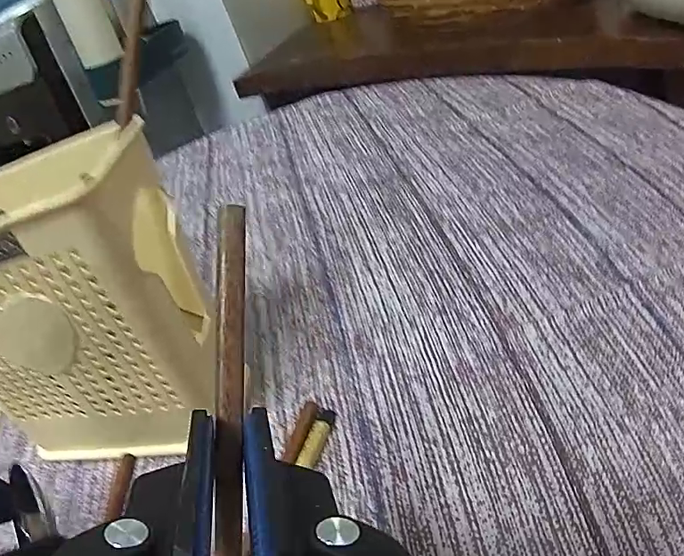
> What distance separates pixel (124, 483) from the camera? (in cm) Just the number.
25.3
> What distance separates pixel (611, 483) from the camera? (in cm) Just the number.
19.8
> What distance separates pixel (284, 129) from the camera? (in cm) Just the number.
57.5
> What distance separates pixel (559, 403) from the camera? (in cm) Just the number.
23.6
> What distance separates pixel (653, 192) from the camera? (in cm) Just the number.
33.3
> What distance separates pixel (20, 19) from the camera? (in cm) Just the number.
63.9
